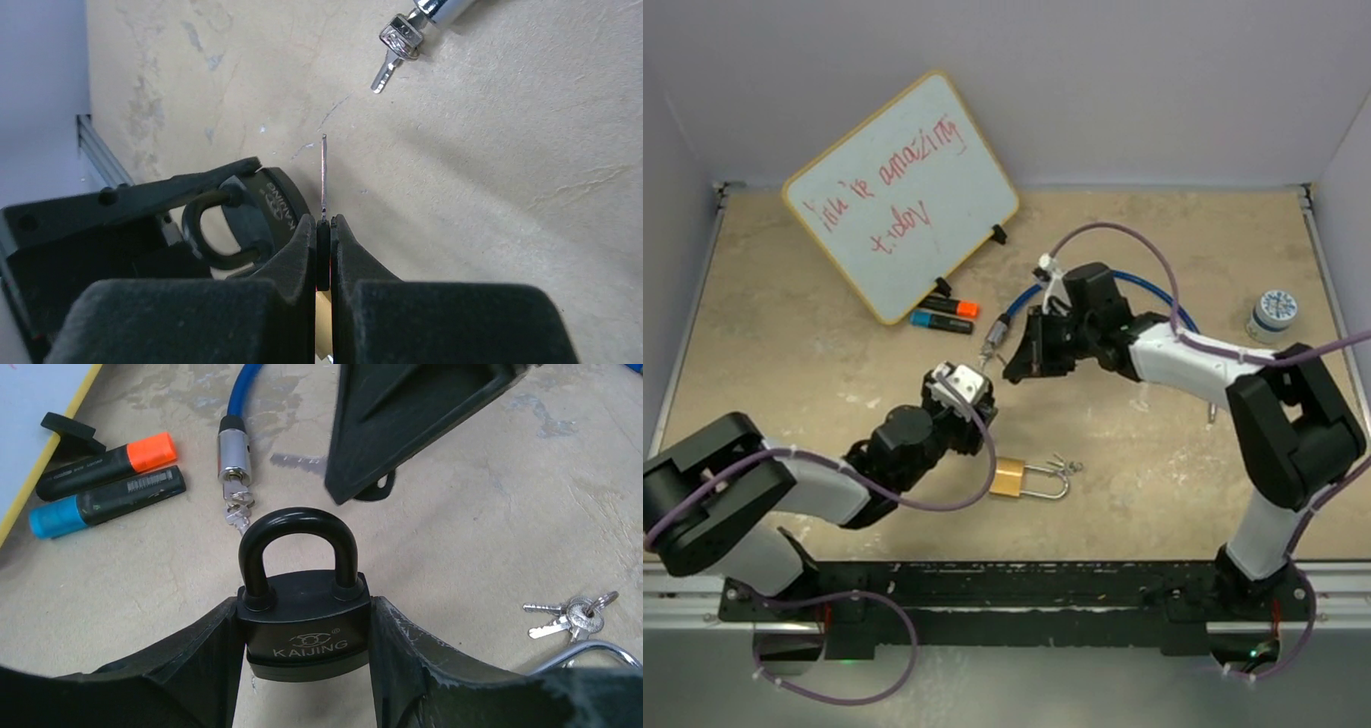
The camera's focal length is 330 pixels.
1. Need to know the nearer one: the blade seen at 299,460 or the spot at pixel 200,689. Tell me briefly.
The spot at pixel 200,689.
2. How far is the black KAIJING padlock seen at 303,630 from where the picture was taken? Tell me briefly.
Estimated at 12.1cm.
3. camera to the spot at pixel 548,424 distance pls
Tell me briefly.
Somewhere near 26.9cm.
4. Can you estimate how far the black KAIJING padlock seen at 303,630 is from the blade seen at 299,460? Tell me briefly.
Best guess: 17.2cm.
5. What's the z-distance of the spot at pixel 587,650 from the camera? Answer in a sentence.
It's 18.2cm away.
6. Is the separation between the spot at pixel 482,674 and the camera under 10cm? True or false?
true
7. between the spot at pixel 530,474 and the spot at pixel 596,627 which is further from camera
Answer in a sentence.
The spot at pixel 530,474 is farther.
